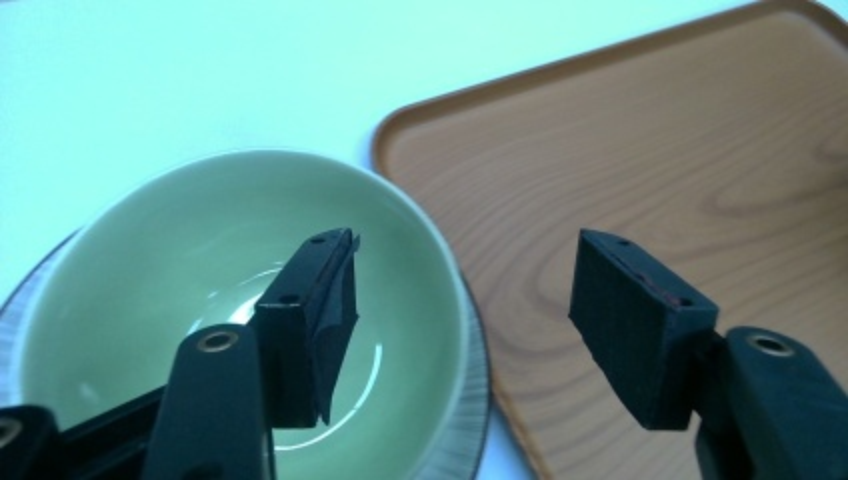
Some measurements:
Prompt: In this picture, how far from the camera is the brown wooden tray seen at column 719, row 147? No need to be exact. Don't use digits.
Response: eleven inches

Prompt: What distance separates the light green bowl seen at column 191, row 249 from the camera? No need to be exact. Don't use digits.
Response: six inches

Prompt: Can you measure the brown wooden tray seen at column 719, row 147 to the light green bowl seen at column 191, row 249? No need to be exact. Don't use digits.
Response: twelve inches

